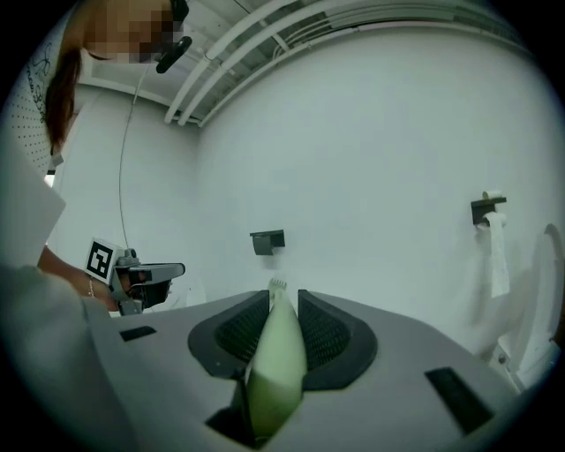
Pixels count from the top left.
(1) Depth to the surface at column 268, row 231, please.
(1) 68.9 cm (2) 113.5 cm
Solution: 1
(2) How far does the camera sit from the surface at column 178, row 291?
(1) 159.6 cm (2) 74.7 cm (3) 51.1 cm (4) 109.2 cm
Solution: 4
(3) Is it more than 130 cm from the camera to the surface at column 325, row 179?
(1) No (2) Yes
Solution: 1
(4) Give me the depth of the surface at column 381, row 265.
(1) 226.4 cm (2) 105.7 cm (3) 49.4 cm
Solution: 3
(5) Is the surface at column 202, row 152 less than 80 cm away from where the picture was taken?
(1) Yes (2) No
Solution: 2
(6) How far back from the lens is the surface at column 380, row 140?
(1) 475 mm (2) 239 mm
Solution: 1
